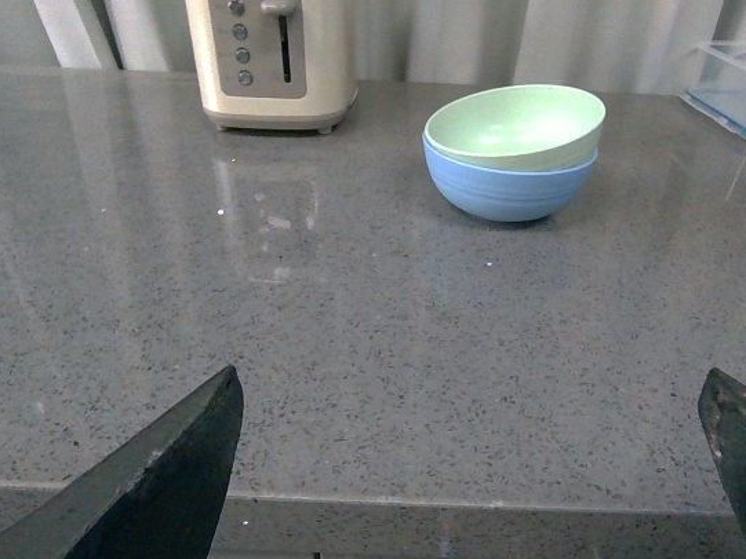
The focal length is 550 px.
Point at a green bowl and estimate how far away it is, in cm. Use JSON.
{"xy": [517, 127], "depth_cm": 47.6}
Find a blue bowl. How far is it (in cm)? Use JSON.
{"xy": [492, 194], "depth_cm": 39.1}
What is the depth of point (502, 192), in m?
0.386
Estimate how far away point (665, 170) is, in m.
0.545
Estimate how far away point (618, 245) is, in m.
0.408
